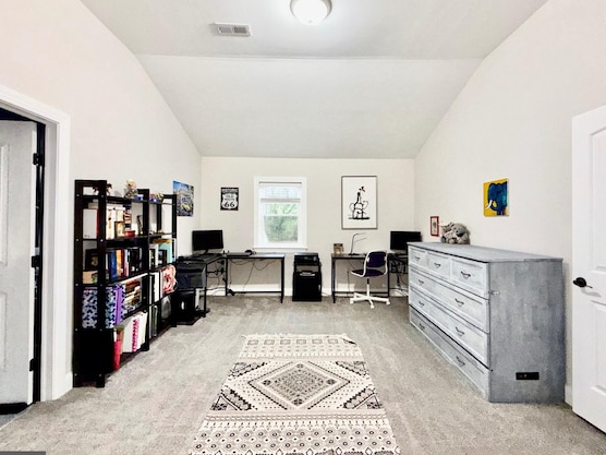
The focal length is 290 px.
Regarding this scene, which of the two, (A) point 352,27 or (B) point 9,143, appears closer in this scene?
(B) point 9,143

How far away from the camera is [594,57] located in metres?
1.86

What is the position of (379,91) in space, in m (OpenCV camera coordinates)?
(0.98, -1.74, 3.64)

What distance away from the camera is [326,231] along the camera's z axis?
529cm

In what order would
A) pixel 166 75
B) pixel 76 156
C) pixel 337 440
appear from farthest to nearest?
pixel 166 75, pixel 76 156, pixel 337 440

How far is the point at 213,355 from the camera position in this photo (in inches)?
116

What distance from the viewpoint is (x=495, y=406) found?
82.8 inches

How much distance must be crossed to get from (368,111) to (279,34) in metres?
1.76

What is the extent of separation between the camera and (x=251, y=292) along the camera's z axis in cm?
525

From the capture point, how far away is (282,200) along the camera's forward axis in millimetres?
5335

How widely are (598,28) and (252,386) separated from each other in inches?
138

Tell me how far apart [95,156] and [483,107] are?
3878 millimetres

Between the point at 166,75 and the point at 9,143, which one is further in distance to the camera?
the point at 166,75

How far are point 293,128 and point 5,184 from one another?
326cm

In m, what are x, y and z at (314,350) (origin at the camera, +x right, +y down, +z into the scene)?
(0.12, 1.24, 3.00)

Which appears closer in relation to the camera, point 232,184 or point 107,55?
point 107,55

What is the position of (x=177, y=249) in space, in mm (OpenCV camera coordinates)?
(-1712, 287, 4054)

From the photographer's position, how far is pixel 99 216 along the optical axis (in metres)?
2.37

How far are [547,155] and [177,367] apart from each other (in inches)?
141

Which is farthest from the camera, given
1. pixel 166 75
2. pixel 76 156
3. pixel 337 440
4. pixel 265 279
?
pixel 265 279

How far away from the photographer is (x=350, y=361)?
277cm

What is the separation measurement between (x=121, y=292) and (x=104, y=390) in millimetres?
728

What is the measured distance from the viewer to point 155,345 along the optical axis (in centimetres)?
316
